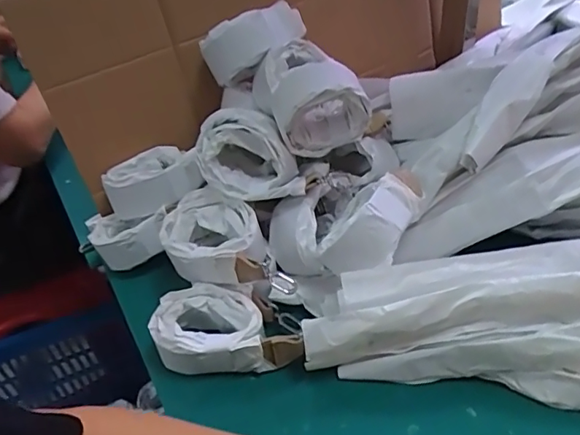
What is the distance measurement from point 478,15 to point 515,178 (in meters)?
0.383

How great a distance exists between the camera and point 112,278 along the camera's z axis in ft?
1.982

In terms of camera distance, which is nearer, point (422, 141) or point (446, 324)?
point (446, 324)

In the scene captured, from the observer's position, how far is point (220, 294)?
0.505 metres

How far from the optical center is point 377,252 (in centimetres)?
45.9

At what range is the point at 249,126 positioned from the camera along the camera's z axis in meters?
0.506

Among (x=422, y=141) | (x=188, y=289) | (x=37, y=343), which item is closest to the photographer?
(x=188, y=289)

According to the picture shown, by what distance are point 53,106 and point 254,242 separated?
39.2 cm

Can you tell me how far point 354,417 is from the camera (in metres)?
0.456

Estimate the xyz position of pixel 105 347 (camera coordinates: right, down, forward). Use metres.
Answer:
(-0.384, 0.269, 1.051)

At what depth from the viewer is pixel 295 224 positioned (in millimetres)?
515

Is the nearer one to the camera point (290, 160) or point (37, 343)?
point (290, 160)

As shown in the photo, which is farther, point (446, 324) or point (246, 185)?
point (246, 185)

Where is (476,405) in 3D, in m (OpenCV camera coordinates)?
(0.163, 0.164, 0.442)

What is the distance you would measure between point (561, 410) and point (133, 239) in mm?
452

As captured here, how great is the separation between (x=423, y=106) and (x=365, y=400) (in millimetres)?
329

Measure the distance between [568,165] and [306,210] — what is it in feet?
0.844

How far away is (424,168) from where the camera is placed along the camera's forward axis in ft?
1.693

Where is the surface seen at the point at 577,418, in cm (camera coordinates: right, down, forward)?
(24.0, 16.8, 42.2)

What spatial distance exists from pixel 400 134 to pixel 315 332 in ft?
0.879

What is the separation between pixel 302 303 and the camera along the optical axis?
52.9 centimetres

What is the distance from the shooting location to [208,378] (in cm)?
48.8

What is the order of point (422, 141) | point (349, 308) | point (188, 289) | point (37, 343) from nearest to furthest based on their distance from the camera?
1. point (349, 308)
2. point (188, 289)
3. point (422, 141)
4. point (37, 343)
